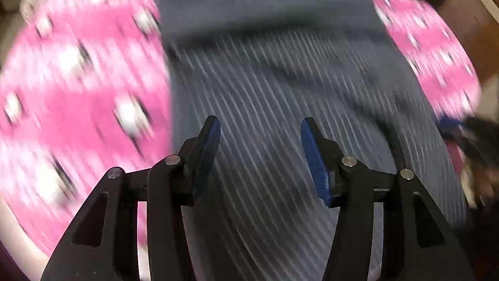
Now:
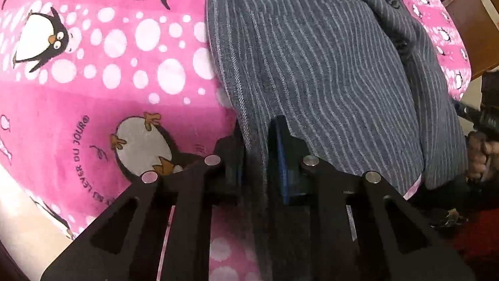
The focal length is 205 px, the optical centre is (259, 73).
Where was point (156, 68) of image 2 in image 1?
hidden
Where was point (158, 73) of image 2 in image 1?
hidden
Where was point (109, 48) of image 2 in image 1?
hidden
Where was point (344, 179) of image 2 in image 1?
on the gripper
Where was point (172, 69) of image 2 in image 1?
hidden
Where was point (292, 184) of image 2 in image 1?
on the gripper
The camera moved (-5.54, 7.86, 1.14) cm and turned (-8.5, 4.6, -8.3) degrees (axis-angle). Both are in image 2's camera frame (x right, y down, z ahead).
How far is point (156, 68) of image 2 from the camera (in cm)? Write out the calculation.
Same point in image 1: hidden, so can't triangulate
Depth: about 11.4 cm
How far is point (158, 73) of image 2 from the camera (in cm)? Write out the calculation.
Same point in image 1: hidden, so can't triangulate
Depth: about 11.4 cm
